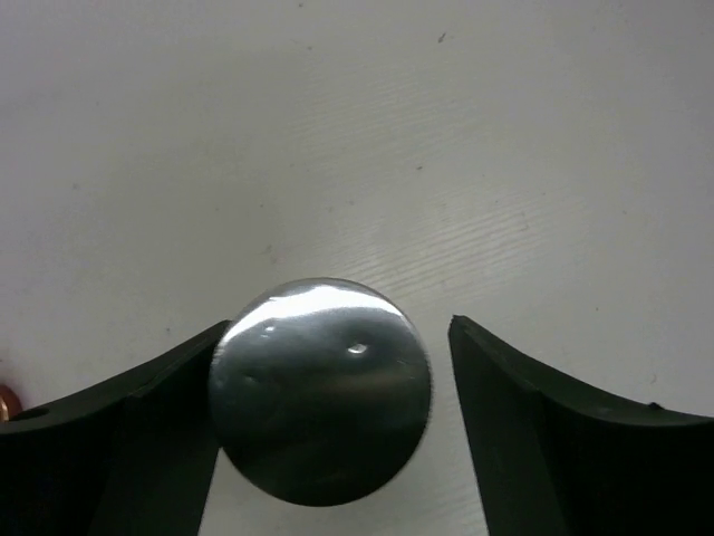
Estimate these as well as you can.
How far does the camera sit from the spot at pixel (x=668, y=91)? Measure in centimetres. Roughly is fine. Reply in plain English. Judging by eye, the spot at pixel (x=668, y=91) is 28 centimetres from the camera.
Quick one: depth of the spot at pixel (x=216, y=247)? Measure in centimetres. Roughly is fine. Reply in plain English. The distance from the camera to the spot at pixel (x=216, y=247) is 27 centimetres.
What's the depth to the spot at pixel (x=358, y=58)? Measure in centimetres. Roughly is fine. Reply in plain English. The z-distance from the camera to the spot at pixel (x=358, y=58) is 28 centimetres.
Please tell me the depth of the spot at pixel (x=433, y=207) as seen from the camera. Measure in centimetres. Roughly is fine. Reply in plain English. The distance between the camera and the spot at pixel (x=433, y=207) comes out to 27 centimetres.
